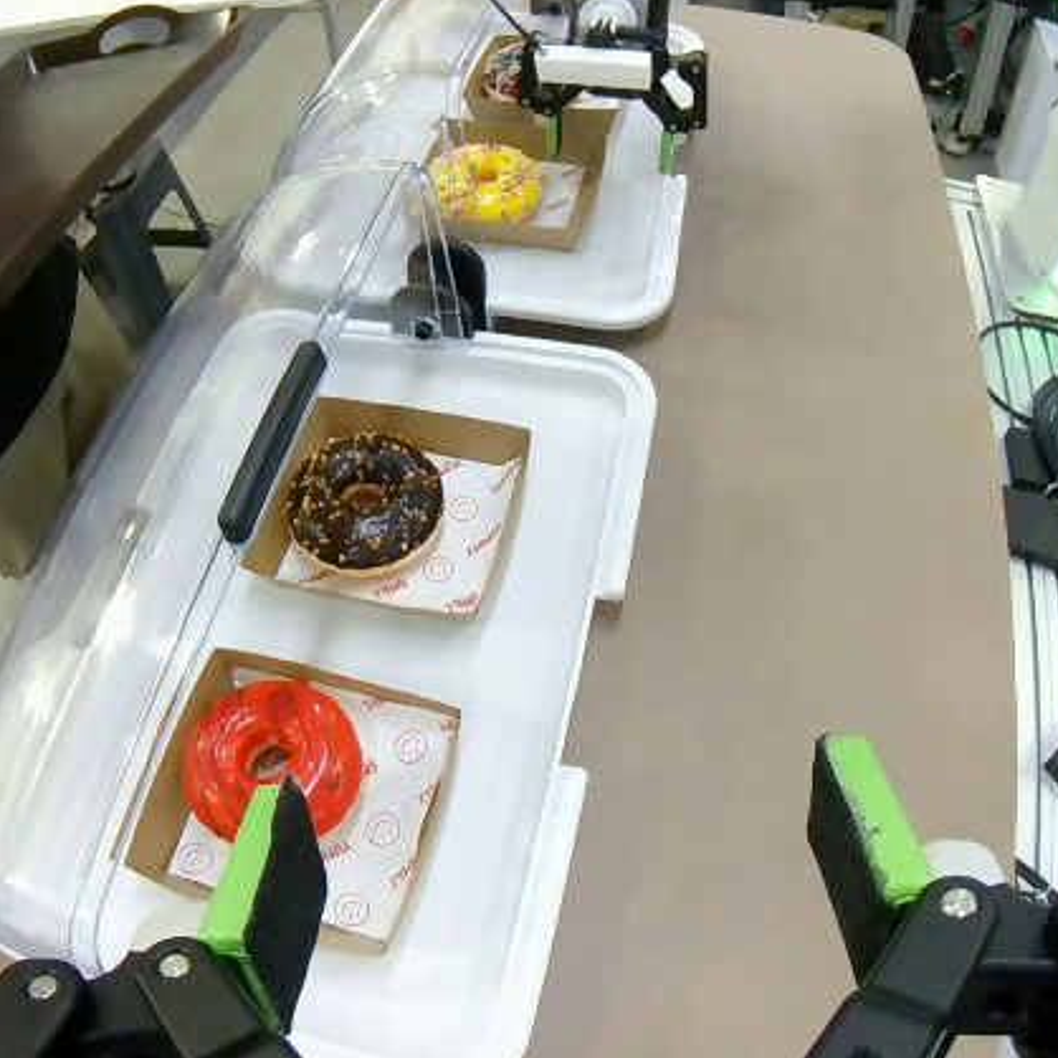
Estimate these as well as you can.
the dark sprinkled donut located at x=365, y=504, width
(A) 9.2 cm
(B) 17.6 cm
(A) 9.2 cm
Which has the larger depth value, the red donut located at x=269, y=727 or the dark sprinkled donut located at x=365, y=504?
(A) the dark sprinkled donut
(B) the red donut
(A) the dark sprinkled donut
